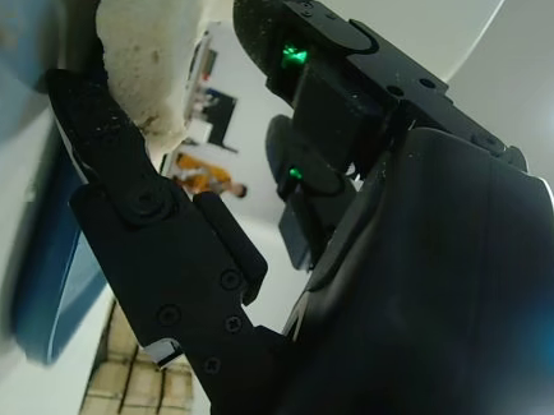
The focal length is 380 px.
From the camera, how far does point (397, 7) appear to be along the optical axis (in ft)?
0.64

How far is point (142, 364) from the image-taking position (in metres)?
3.05

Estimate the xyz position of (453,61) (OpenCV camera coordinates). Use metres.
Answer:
(0.100, -0.082, 0.214)

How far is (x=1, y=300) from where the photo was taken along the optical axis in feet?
0.43

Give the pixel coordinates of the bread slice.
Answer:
(157,30)

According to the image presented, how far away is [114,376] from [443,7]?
10.965 feet

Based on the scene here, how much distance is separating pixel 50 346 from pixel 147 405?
3.29m

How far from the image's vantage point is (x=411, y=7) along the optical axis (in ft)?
0.64

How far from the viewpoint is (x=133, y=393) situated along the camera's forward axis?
2.94m

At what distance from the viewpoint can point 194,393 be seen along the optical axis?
10.395ft

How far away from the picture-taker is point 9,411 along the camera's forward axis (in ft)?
0.60

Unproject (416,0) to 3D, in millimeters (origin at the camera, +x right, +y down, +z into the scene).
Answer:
(71, -104, 194)

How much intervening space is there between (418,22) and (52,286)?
207mm

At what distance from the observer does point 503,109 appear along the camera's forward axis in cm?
281.4
